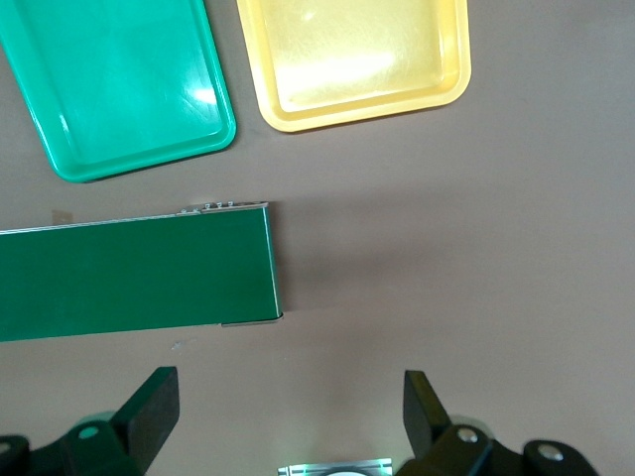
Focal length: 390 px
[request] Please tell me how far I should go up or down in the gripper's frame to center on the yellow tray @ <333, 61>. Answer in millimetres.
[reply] Up: 248mm.
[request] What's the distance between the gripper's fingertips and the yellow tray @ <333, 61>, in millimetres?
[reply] ~435mm.
